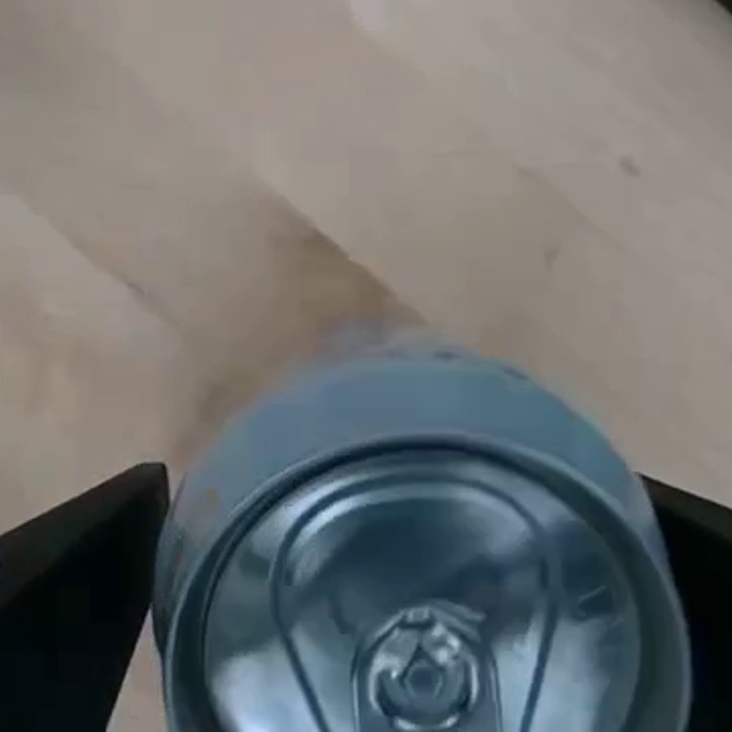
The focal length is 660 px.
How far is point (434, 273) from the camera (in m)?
0.181
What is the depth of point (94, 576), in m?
0.077
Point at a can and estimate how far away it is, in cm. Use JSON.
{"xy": [413, 582], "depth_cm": 7.4}
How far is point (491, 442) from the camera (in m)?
0.072
